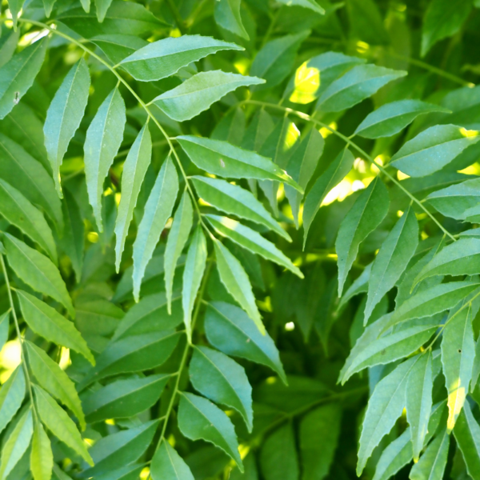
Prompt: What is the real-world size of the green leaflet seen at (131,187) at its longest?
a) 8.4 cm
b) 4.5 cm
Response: b)

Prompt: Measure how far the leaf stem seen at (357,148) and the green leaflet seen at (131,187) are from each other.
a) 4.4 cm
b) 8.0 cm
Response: b)

